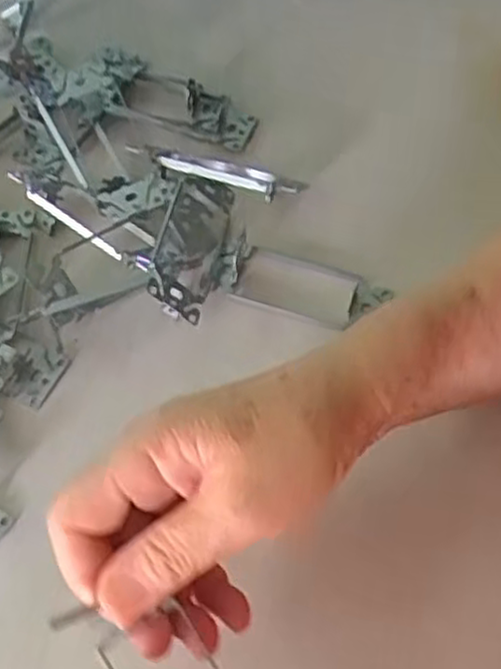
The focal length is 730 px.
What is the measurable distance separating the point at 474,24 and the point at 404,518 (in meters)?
0.383

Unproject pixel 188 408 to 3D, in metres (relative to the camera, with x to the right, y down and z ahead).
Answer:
(-0.023, 0.029, 0.280)

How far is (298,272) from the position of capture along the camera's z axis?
0.426m

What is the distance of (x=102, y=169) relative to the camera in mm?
490

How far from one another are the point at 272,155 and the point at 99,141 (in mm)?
108

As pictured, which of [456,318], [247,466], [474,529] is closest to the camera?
[247,466]

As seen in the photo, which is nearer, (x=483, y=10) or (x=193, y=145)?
(x=193, y=145)

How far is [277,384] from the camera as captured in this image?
10.95 inches

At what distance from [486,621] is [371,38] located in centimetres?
42.1

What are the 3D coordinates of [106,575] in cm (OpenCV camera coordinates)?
(-5.4, 9.0, 26.7)

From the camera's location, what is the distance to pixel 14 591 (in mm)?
352

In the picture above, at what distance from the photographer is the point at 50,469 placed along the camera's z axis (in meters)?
0.381

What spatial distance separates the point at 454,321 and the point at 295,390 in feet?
0.259

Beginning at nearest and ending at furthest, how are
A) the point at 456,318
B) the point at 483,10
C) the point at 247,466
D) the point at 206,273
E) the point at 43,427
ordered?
1. the point at 247,466
2. the point at 456,318
3. the point at 43,427
4. the point at 206,273
5. the point at 483,10

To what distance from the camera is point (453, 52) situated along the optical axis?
568 mm

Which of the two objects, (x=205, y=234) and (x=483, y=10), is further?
(x=483, y=10)

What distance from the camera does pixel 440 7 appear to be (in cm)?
54.5

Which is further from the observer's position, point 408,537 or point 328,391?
point 408,537

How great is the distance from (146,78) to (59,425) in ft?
0.767

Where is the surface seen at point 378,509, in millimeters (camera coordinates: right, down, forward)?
(62, 85, 343)

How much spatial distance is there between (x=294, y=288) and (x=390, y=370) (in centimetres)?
14.2

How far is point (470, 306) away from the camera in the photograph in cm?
31.0

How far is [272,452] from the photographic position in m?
0.259
